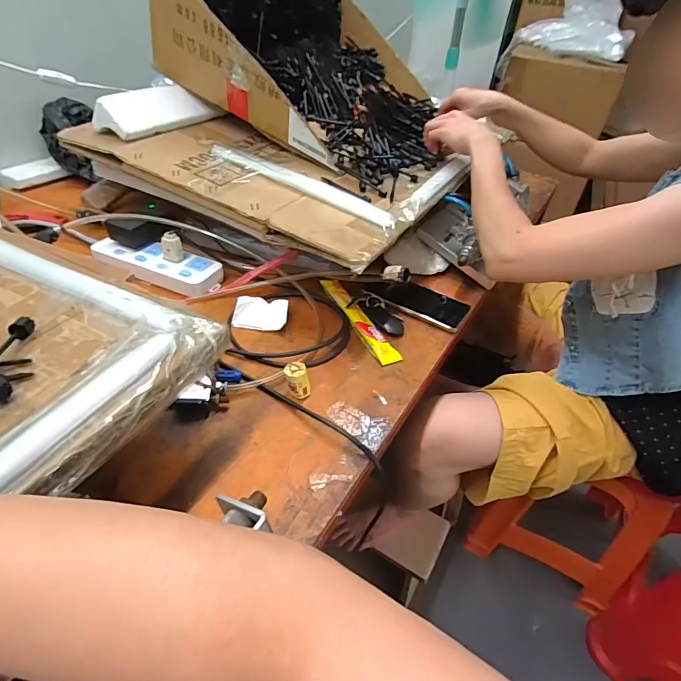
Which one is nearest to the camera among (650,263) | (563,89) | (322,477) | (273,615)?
(273,615)

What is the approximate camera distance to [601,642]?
37.72 inches

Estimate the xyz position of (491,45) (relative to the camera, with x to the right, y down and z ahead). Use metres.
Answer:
(0.753, -1.469, 2.161)

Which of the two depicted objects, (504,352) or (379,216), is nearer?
(379,216)

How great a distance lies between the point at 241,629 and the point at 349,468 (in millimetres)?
322

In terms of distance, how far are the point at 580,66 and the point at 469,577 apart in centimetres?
194.3

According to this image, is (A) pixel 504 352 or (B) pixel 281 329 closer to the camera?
(B) pixel 281 329

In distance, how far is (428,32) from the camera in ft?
6.81

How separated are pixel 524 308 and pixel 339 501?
0.77 meters

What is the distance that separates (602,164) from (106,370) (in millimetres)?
964

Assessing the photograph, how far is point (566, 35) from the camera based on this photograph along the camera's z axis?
5.773ft

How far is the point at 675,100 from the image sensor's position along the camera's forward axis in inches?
23.22

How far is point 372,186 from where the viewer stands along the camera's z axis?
2.206 ft

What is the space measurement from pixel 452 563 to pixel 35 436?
3.689 feet

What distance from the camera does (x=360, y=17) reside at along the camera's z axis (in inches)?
38.10

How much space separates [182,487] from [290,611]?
0.32 m

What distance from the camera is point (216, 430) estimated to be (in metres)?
0.47

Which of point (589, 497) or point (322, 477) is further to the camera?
point (589, 497)

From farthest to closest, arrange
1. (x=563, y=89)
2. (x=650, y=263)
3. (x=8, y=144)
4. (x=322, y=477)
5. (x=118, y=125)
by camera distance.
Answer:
1. (x=563, y=89)
2. (x=8, y=144)
3. (x=118, y=125)
4. (x=650, y=263)
5. (x=322, y=477)

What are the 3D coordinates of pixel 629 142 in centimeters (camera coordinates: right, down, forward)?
(55.2, -37.8, 83.0)

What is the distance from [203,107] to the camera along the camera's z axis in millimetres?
786

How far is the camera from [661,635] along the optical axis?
0.88 m

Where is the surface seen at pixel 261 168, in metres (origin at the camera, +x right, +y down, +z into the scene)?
(-0.123, -0.266, 0.671)
